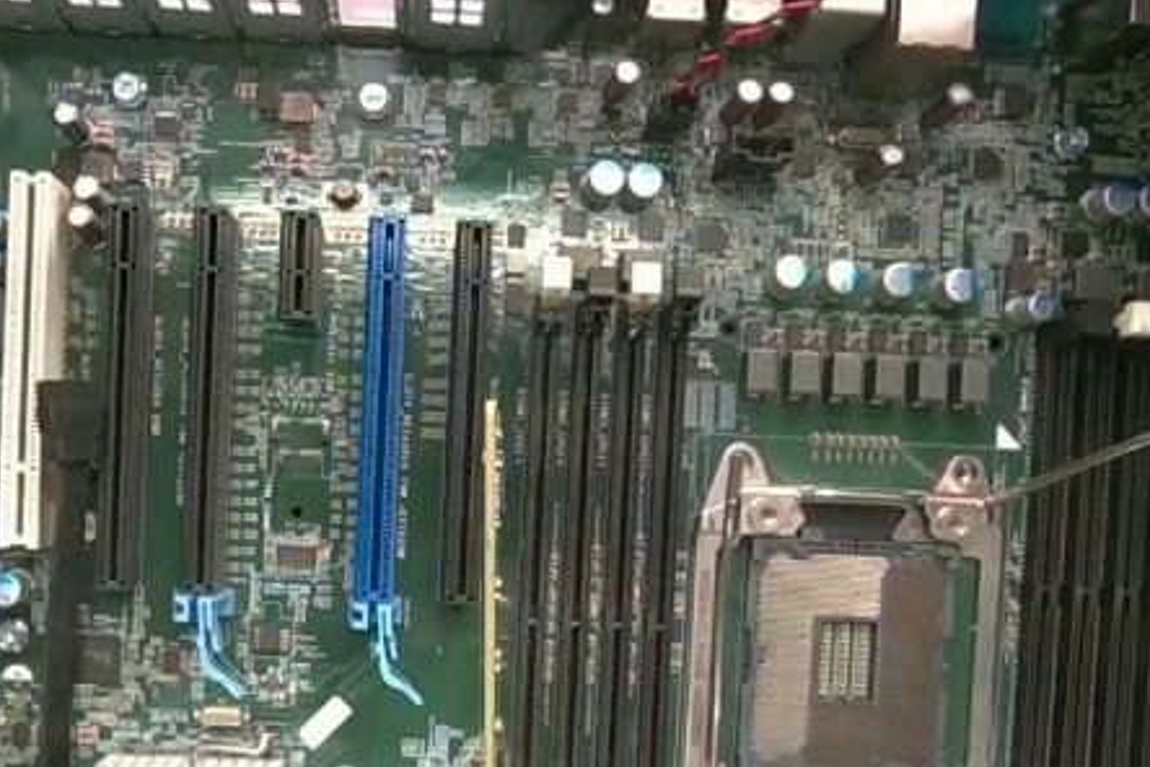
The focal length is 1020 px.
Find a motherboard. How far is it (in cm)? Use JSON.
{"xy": [742, 348], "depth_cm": 24.8}
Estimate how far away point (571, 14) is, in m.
0.244
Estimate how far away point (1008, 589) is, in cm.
25.1
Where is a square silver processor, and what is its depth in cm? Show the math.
Pixel: (850, 623)
Edge pixels: (746, 660), (943, 665)
Apparent size = √((943 - 746)² + (665 - 660)²) = 197 px
True size ≈ 4.9 cm
Depth = focal length · true size / apparent size = 1020 · 4.9 / 197 = 25.4 cm
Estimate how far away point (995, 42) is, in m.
0.245
